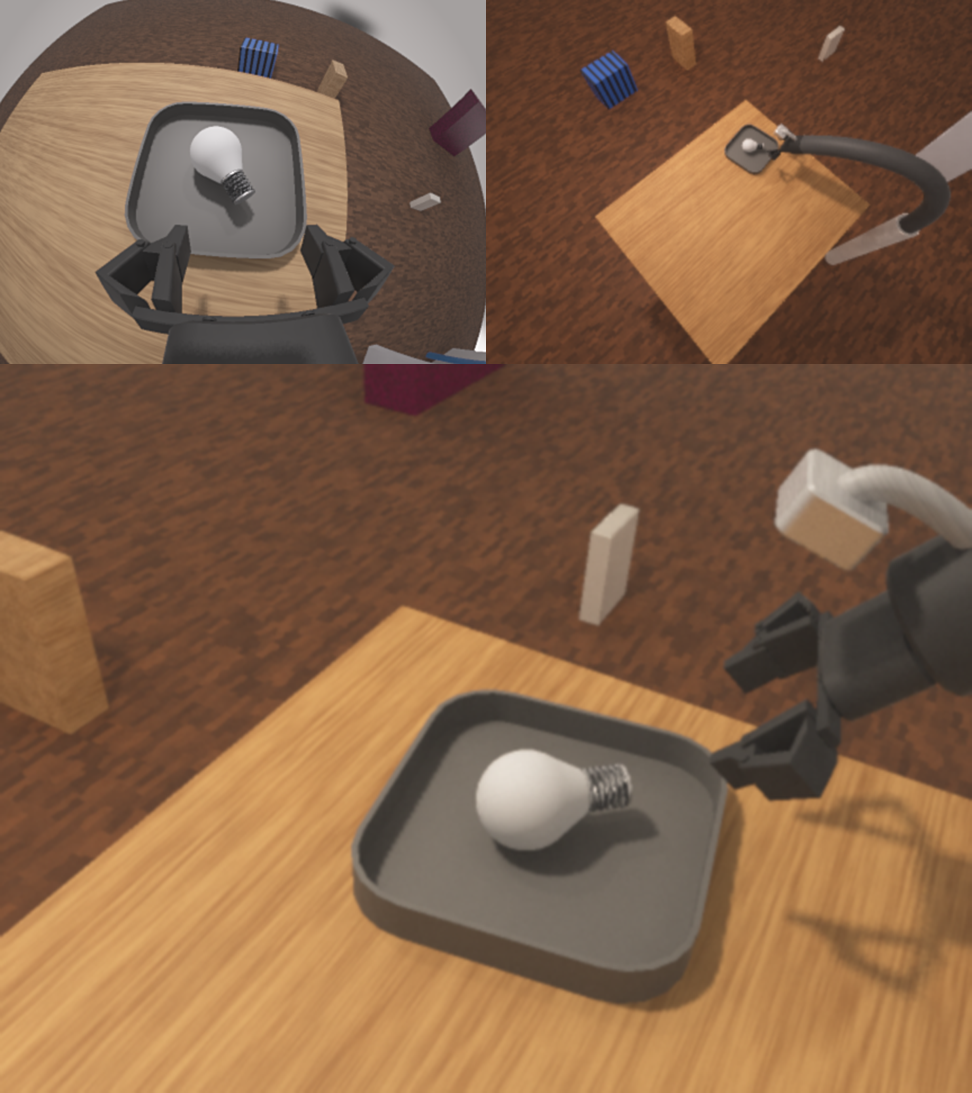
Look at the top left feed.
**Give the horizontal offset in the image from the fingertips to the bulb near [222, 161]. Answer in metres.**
0.018 metres to the left

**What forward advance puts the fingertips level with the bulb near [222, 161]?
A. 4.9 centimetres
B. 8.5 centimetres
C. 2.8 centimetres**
B.

